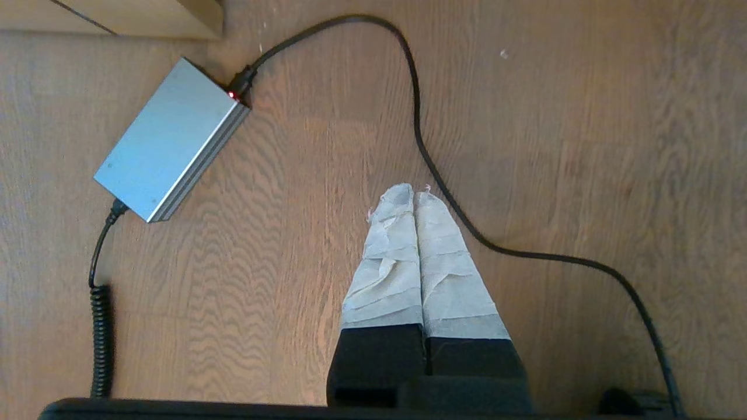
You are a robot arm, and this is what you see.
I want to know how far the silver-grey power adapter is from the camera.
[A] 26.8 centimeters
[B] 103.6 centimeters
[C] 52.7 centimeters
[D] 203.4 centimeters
[C] 52.7 centimeters
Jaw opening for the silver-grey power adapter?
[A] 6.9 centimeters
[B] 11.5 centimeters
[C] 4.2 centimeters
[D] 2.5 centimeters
[B] 11.5 centimeters
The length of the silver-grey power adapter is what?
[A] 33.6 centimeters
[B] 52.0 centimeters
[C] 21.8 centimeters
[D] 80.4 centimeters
[C] 21.8 centimeters
